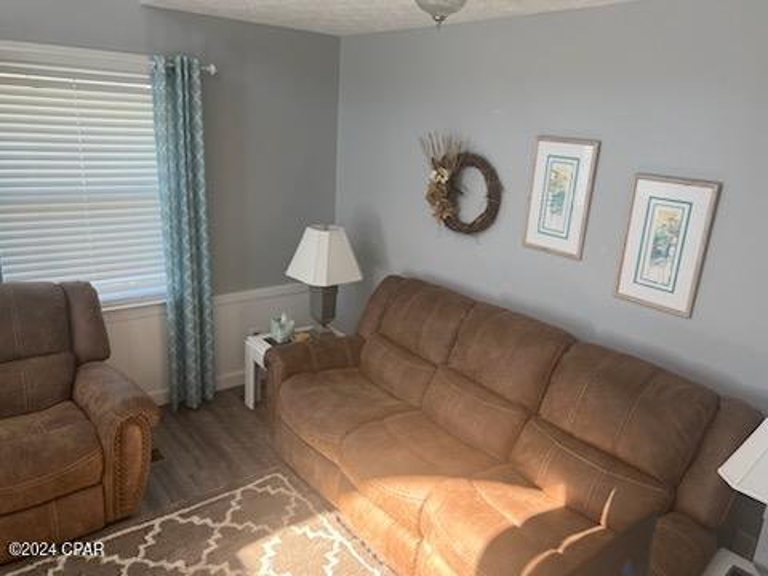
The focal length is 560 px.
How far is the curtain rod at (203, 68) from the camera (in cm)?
321.5
